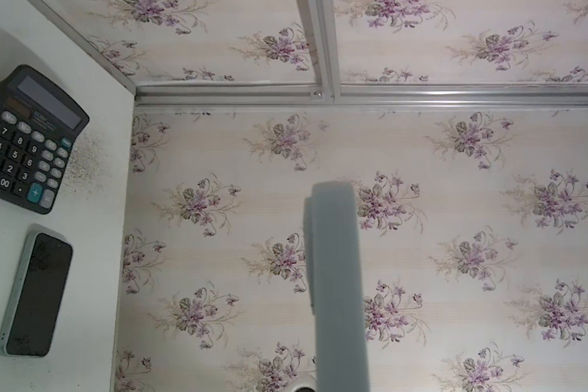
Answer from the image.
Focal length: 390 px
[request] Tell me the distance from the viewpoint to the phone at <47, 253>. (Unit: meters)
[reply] Roughly 0.53 meters from the viewpoint.
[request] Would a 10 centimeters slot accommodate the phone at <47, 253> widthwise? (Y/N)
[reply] Y
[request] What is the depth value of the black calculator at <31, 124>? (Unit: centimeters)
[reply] 48 centimeters, roughly.
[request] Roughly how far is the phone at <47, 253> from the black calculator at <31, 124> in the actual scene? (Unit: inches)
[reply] Around 6 inches.
